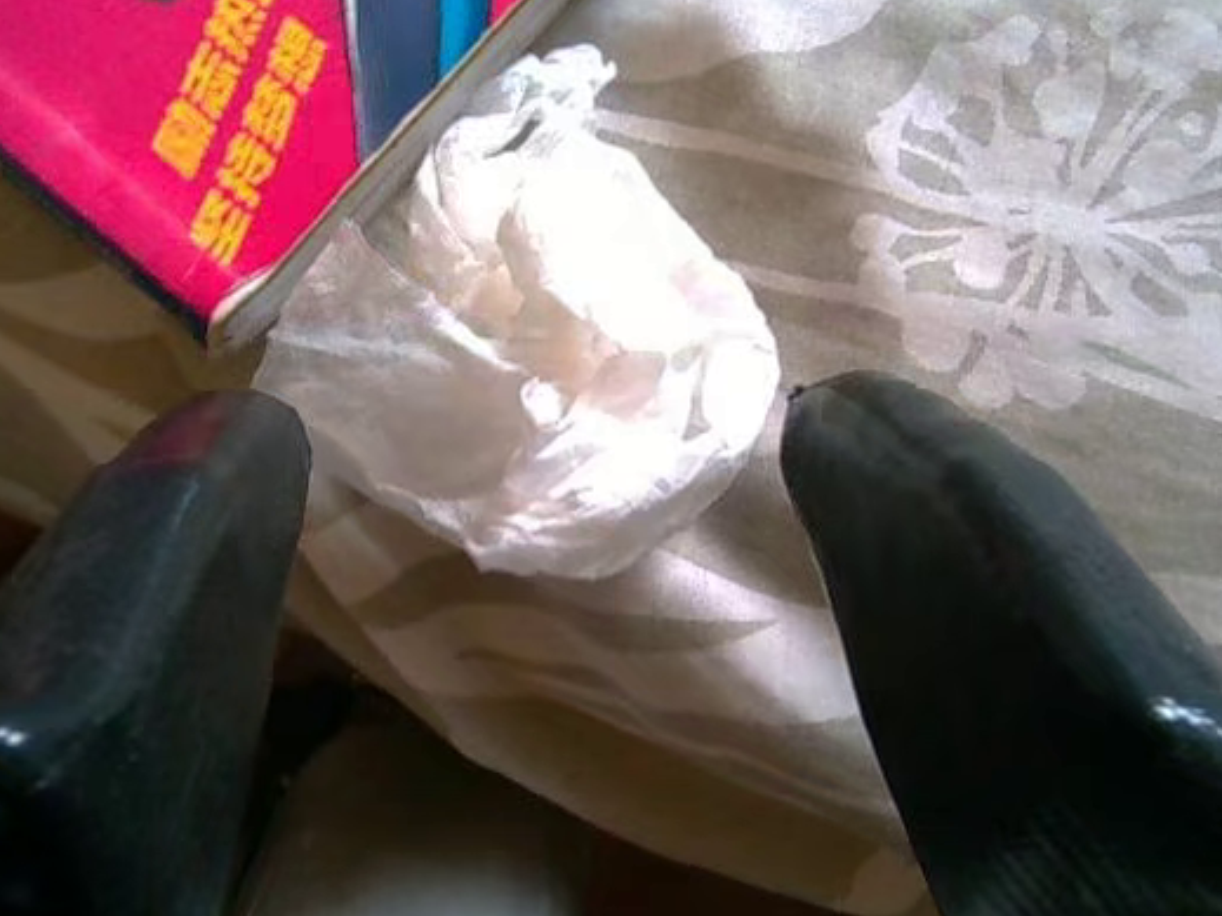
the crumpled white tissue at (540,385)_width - 52 mm
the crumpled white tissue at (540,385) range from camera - 111 mm
